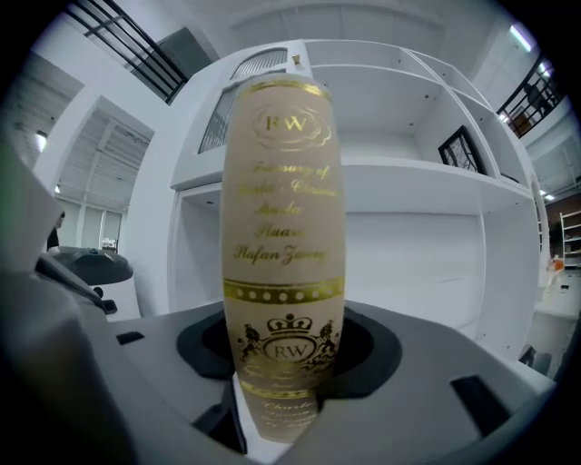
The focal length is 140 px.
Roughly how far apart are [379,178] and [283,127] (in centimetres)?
20.1

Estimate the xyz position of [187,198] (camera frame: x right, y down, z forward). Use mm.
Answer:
(-208, -65, 235)

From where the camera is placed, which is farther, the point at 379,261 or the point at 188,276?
the point at 379,261

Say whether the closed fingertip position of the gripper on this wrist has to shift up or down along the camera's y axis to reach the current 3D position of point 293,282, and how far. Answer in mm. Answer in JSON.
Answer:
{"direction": "up", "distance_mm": 33}

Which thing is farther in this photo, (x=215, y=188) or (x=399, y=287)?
(x=399, y=287)

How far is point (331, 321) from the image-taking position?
56mm

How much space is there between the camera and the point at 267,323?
50mm

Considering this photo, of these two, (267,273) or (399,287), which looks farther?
(399,287)

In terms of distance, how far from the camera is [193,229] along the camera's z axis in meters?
0.26

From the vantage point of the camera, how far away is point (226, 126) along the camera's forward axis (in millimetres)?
223

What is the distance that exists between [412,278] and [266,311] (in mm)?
480

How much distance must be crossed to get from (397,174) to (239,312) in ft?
0.82

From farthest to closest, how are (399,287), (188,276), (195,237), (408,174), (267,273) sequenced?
1. (399,287)
2. (195,237)
3. (188,276)
4. (408,174)
5. (267,273)

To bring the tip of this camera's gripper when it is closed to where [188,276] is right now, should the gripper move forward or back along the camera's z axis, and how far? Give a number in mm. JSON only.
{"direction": "forward", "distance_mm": 131}

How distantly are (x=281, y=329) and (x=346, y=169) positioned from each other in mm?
196

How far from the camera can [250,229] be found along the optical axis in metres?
0.05

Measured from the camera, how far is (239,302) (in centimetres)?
5.4

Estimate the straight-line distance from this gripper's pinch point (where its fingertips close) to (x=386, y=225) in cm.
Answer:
39.6

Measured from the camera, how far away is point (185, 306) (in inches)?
8.65

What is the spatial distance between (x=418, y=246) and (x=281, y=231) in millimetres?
485

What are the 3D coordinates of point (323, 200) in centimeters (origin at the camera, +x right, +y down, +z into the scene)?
(1.4, -1.3, 5.6)

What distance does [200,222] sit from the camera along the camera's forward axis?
27.8 centimetres

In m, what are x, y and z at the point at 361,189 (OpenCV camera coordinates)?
(0.132, -0.077, 0.232)

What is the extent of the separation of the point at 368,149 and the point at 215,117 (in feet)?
1.57

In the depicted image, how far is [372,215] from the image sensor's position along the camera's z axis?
14.82 inches

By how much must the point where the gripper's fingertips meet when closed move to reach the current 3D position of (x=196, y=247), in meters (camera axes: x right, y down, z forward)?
(-0.199, -0.016, 0.159)

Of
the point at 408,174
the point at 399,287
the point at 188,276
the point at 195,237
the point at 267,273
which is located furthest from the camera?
the point at 399,287
